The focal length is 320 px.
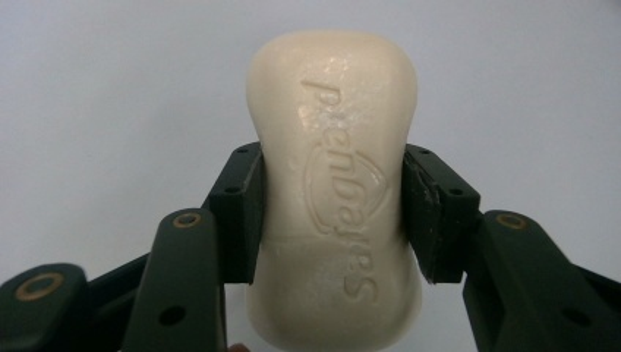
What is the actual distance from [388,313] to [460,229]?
2.6 cm

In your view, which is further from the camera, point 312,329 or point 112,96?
point 112,96

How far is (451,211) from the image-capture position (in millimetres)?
70

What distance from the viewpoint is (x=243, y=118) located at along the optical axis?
0.158 meters

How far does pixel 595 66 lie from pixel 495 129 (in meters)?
0.076

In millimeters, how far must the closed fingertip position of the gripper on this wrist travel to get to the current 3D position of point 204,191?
71

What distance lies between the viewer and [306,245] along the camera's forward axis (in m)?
0.074

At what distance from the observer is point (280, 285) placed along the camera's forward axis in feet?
0.246

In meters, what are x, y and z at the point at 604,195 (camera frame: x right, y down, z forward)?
(0.160, 0.011, 0.172)

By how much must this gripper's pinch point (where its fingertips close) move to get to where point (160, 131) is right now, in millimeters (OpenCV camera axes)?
(-77, -17, 45)

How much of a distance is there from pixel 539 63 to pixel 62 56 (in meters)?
0.252

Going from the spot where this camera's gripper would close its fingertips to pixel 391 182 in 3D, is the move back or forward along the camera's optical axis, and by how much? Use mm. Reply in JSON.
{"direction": "back", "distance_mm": 28}

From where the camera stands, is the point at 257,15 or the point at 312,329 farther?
the point at 257,15

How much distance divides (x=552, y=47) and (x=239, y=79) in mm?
178

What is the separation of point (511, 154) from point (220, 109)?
15.4 centimetres

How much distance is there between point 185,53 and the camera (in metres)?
0.159

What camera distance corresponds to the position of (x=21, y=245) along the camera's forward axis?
0.139 meters

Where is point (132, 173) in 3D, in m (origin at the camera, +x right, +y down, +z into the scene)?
(-0.084, -0.001, 0.148)

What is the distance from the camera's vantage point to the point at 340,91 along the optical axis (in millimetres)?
74

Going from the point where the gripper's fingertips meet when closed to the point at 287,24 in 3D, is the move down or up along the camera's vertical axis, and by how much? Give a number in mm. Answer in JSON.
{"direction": "up", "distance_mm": 75}

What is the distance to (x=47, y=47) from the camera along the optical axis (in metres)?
0.153

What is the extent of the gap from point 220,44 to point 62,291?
0.139 meters

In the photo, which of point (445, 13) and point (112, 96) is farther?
point (445, 13)

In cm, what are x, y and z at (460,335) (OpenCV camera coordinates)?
(7.3, 7.8, 15.5)

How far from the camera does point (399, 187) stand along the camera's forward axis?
0.084 m

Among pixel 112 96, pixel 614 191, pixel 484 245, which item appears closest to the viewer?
pixel 484 245

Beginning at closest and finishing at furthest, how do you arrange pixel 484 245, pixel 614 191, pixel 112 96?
pixel 484 245, pixel 112 96, pixel 614 191
